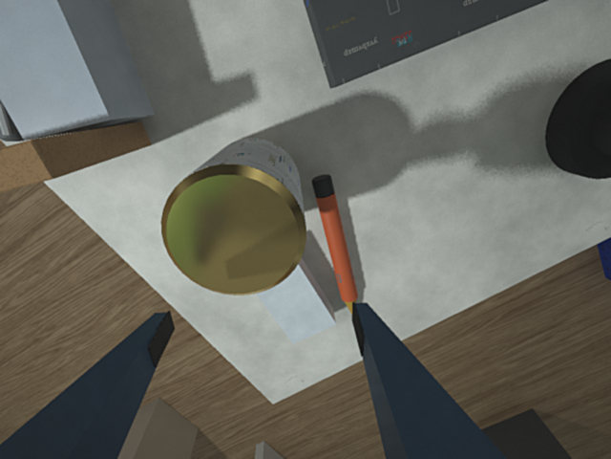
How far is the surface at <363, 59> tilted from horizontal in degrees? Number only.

0

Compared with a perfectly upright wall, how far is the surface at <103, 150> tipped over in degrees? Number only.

0

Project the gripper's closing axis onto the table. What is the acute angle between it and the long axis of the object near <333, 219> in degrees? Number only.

77

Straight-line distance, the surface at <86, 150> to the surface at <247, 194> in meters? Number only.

0.10

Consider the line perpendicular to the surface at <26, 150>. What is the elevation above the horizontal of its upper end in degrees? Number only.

90

